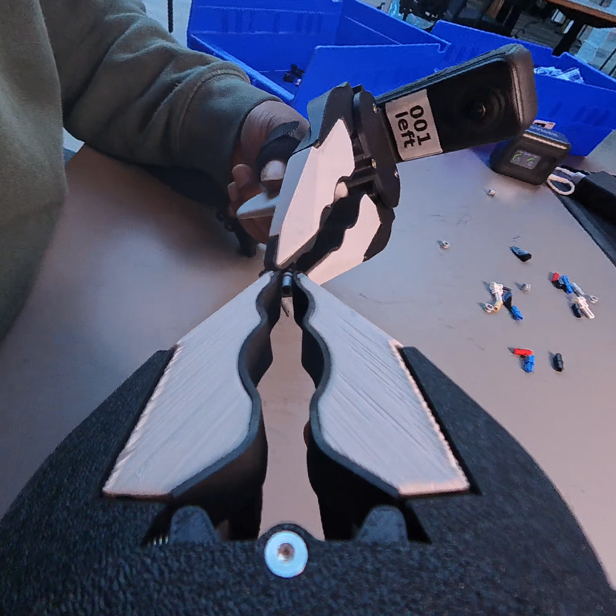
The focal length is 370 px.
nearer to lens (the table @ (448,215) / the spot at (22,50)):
spot at (22,50)
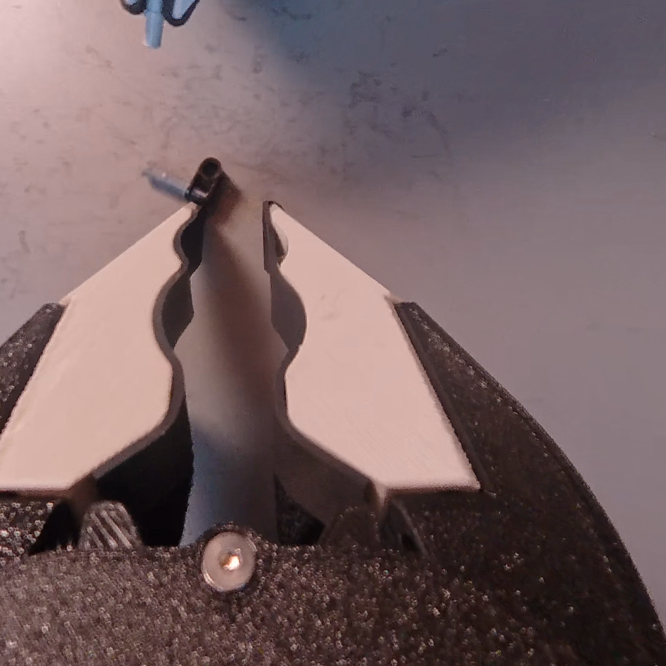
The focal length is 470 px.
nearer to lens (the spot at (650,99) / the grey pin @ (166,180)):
grey pin @ (166,180)
